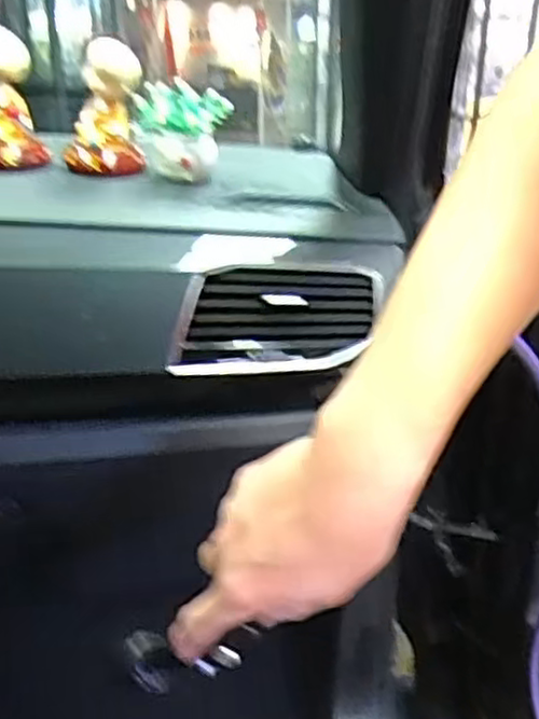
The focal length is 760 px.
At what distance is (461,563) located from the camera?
0.99 m

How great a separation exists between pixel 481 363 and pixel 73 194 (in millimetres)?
408

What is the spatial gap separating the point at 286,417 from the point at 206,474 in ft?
0.27

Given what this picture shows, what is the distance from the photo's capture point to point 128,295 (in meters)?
0.59

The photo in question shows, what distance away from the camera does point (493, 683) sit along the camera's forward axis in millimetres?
994

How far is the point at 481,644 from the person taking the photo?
38.94 inches

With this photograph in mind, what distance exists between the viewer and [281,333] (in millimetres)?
605

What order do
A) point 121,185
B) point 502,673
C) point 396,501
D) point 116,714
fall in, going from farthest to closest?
point 502,673 → point 116,714 → point 121,185 → point 396,501

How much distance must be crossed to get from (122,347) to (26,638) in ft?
1.20

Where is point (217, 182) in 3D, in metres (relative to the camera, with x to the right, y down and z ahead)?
(-0.045, -0.156, 0.703)

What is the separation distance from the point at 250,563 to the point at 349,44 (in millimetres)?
388

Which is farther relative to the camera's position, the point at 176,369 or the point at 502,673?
the point at 502,673

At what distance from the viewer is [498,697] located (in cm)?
99.3

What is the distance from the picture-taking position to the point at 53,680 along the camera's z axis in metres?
0.77

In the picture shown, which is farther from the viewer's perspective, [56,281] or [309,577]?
[56,281]

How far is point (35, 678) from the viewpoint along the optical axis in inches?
30.18

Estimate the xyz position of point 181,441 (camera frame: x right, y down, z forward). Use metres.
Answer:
(-0.070, 0.068, 0.610)

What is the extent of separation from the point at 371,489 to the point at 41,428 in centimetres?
33.1

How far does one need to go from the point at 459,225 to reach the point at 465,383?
7.6cm

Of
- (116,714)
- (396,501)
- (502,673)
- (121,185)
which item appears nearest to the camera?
(396,501)

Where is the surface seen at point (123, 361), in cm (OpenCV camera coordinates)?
(-10.9, 0.4, 58.2)

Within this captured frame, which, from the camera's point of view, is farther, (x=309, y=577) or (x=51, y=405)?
(x=51, y=405)

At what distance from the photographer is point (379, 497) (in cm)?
35.7
